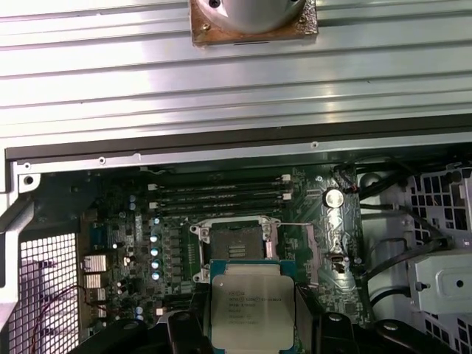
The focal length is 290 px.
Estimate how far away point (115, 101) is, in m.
0.364
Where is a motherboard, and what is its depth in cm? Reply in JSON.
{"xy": [163, 223], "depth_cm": 33.2}
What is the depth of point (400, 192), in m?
0.348
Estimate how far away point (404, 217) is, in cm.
34.0
